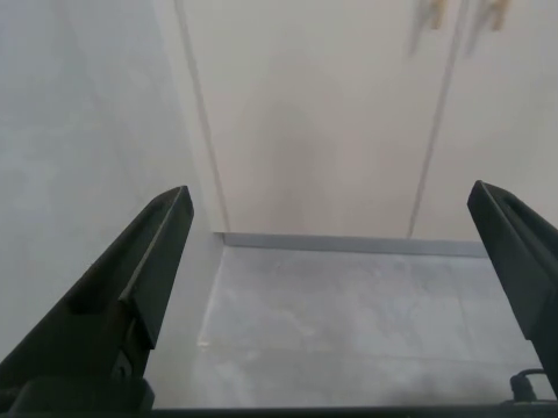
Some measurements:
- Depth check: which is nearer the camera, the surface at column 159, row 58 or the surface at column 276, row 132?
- The surface at column 159, row 58
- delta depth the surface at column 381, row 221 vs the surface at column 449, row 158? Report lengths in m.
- 0.124 metres
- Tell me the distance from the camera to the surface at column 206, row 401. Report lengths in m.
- 0.694 metres
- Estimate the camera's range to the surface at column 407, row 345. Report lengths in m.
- 0.747 metres
